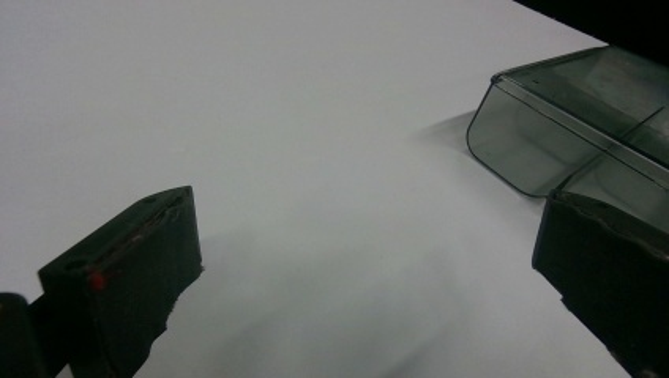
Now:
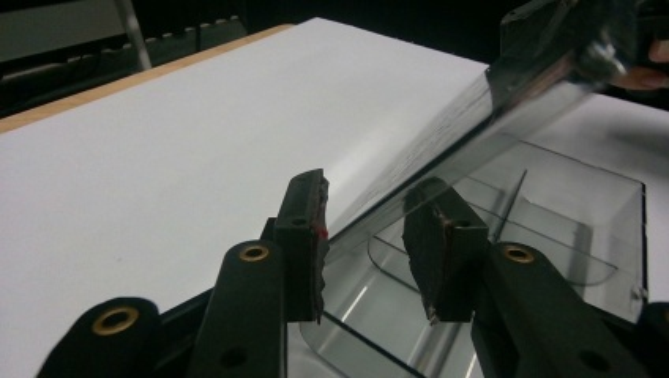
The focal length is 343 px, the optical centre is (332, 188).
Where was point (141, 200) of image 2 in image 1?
[334, 41]
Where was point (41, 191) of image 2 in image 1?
[262, 14]
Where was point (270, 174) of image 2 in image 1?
[430, 59]
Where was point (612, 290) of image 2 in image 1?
out of view
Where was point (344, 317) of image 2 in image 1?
[492, 145]
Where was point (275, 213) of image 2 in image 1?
[435, 80]
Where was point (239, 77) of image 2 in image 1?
out of view
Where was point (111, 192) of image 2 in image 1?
[311, 30]
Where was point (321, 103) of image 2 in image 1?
[469, 34]
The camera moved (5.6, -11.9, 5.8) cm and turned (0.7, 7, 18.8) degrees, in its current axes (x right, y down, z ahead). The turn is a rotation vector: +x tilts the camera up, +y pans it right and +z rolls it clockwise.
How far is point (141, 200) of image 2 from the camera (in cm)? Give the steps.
Match in image 1: (334, 41)
Lens distortion: small
Without the rotation = (334, 41) rotated by (-0.7, -7, -18.8) degrees = (245, 58)
Parallax in y = 58 - 200 = -142 px
Pixels from centre = 58 - 188 = -130 px
Depth = (focal length * move down - pixels from centre * move ahead) / parallax = (343 * (-11.9) - (-130) * 5.8) / (-142) = (-4081.7 - (-754)) / (-142) = -3327.7 / (-142) = 23.4 cm
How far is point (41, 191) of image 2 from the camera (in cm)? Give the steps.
Match in image 1: (262, 14)
Lens distortion: small
Without the rotation = (262, 14) rotated by (-0.7, -7, -18.8) degrees = (164, 52)
Parallax in y = 52 - 191 = -139 px
Pixels from centre = 52 - 188 = -136 px
Depth = (focal length * move down - pixels from centre * move ahead) / parallax = (343 * (-11.9) - (-136) * 5.8) / (-139) = (-4081.7 - (-788.8)) / (-139) = -3292.9 / (-139) = 23.7 cm
